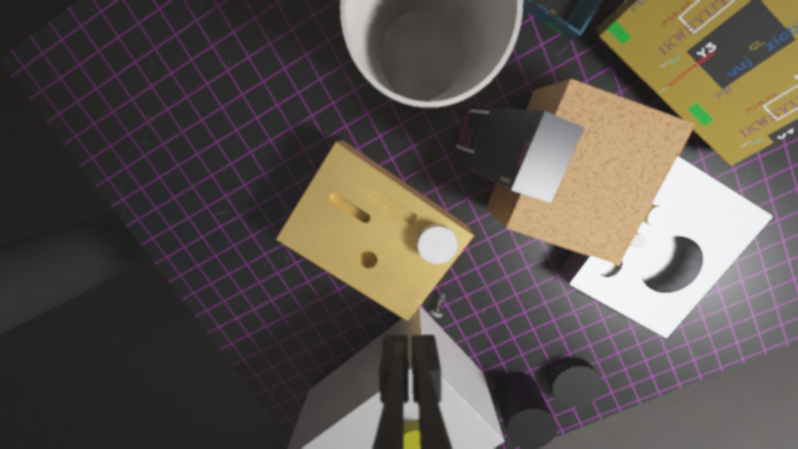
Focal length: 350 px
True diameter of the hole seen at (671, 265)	4.9 cm
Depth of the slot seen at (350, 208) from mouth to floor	1.0 cm
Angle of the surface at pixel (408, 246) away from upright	90 degrees
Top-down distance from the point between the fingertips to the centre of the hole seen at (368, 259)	3.3 cm
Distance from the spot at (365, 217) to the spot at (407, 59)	12.1 cm
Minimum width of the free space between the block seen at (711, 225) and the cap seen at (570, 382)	5.8 cm
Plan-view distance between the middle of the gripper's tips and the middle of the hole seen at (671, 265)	20.7 cm
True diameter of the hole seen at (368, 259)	1.4 cm
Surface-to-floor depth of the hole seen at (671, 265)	1.9 cm
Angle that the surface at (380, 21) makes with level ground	85 degrees
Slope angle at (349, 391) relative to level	90 degrees
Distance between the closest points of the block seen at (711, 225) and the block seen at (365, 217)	9.0 cm
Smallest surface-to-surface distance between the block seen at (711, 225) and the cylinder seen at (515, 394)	9.7 cm
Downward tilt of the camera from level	75 degrees
